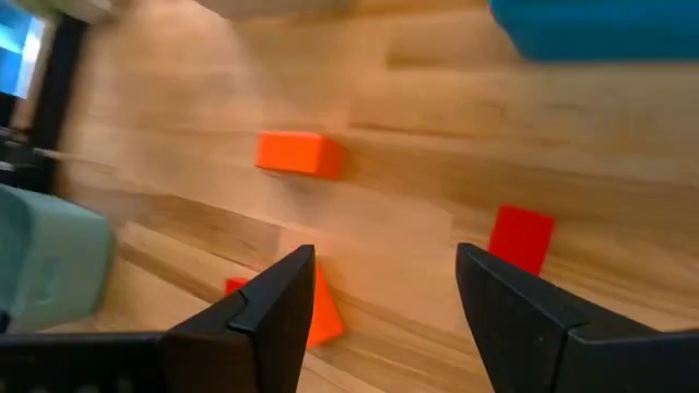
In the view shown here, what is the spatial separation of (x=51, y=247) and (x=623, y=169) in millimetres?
485

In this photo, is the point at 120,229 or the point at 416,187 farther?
the point at 120,229

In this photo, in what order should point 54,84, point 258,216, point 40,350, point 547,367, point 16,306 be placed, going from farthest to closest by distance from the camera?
point 54,84, point 16,306, point 258,216, point 547,367, point 40,350

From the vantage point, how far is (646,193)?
185mm

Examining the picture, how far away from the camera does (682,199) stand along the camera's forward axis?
0.18 meters

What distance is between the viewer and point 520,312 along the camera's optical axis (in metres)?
0.07

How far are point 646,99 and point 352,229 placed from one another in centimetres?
19.4

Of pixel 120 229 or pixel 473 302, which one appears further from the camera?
pixel 120 229

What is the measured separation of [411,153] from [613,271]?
0.451ft

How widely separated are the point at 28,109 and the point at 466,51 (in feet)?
2.10

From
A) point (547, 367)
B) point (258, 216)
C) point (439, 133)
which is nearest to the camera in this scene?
point (547, 367)

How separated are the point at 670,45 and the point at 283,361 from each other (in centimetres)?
22.5

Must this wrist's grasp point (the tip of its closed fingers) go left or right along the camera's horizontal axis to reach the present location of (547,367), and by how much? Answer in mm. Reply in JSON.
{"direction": "right", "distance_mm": 24}

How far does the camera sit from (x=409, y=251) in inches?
9.57

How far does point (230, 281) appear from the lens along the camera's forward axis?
0.30 meters

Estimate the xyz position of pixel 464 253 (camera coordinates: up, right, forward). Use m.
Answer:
(-0.016, 0.030, 0.100)

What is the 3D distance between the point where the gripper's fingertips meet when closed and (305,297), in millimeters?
32

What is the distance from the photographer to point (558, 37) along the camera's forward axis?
0.18 metres

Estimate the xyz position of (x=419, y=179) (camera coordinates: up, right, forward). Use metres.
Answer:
(0.012, 0.044, 0.246)

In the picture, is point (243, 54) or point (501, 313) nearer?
point (501, 313)

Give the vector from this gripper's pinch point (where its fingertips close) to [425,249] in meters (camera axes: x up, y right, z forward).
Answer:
(-0.017, 0.035, 0.129)

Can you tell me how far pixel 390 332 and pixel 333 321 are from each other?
41 millimetres

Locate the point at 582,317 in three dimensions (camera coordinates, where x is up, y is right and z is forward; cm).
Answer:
(-2.1, 4.0, 6.2)

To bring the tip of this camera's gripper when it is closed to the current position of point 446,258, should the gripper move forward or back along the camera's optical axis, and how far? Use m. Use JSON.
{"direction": "forward", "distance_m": 0.122}

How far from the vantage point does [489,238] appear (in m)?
0.22

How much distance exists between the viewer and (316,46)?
12.04 inches

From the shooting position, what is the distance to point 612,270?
7.41 inches
